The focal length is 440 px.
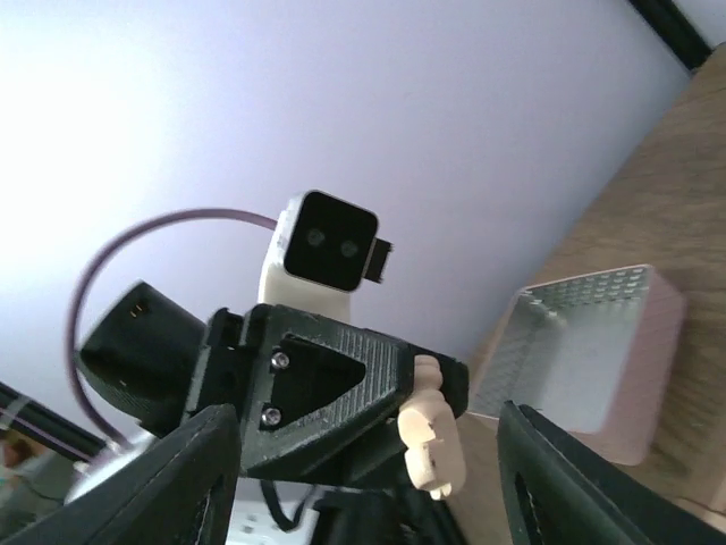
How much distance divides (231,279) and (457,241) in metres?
0.340

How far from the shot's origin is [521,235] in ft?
2.285

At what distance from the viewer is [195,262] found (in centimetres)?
60.8

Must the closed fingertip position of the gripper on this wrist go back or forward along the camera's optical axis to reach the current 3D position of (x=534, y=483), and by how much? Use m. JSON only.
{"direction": "back", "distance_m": 0.018}

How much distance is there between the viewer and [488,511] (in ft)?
1.434

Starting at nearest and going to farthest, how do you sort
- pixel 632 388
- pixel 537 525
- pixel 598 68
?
pixel 537 525
pixel 632 388
pixel 598 68

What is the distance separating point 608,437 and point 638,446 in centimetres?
3.1

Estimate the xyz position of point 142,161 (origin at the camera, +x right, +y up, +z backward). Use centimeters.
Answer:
(-29.0, 14.6, -58.3)

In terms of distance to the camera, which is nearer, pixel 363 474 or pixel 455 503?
pixel 363 474

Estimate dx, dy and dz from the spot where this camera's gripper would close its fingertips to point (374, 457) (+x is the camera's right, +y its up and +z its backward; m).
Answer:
(0.004, -0.035, -0.070)

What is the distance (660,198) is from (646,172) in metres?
0.073

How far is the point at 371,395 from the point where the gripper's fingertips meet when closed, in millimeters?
37

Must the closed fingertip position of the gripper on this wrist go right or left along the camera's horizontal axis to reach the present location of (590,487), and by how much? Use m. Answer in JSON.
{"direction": "right", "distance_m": 0.030}

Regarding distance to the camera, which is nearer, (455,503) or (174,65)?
(455,503)

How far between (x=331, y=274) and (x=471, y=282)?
51.5 cm

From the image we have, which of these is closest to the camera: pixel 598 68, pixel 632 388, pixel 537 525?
pixel 537 525

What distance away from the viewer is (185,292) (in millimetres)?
612

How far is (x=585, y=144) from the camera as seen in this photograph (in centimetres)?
69.1

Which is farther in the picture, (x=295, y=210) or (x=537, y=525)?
(x=295, y=210)

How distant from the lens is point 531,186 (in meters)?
0.687

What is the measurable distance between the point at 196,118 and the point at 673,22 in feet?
2.322

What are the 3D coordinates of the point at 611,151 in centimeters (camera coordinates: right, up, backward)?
(40.1, 19.3, -70.0)

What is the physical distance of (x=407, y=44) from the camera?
0.622 metres

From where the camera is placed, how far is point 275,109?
1.980 feet

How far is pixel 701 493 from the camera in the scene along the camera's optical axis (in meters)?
0.277

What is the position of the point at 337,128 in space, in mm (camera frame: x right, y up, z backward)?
(-33, 202, -623)

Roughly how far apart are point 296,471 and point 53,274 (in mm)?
580
